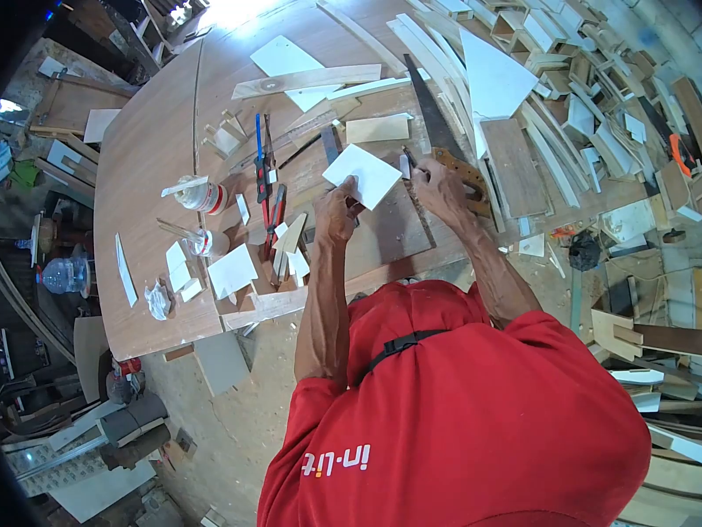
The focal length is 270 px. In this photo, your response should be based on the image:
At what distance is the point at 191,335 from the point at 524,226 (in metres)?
0.899

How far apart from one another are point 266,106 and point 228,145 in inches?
5.77

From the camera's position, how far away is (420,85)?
0.526 m

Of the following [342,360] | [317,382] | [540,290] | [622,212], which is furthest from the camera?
[540,290]

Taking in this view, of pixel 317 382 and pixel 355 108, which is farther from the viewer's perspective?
pixel 355 108

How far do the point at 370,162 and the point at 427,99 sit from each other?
257 millimetres

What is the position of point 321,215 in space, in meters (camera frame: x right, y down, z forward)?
(-0.045, -0.073, 0.408)

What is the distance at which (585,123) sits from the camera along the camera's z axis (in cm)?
39.6

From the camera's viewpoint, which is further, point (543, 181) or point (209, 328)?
point (209, 328)

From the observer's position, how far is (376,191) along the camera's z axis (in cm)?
43.8

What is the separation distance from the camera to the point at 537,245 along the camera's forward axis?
1.102 meters

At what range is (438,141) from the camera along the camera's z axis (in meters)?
0.501

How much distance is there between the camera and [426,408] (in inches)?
7.97

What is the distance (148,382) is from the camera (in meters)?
1.721

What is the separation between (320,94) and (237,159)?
0.270 metres

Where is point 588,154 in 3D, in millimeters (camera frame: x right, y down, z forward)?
(547, -267, 411)

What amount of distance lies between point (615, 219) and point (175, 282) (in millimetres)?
1168

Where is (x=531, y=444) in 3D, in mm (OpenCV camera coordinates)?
(128, 132, 129)

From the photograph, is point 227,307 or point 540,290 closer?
point 227,307

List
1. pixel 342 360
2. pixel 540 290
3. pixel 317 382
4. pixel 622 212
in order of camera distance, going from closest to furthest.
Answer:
1. pixel 317 382
2. pixel 342 360
3. pixel 622 212
4. pixel 540 290

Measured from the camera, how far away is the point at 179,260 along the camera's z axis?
0.614 m

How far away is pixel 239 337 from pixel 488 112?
5.251ft

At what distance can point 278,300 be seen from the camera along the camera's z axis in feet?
1.949
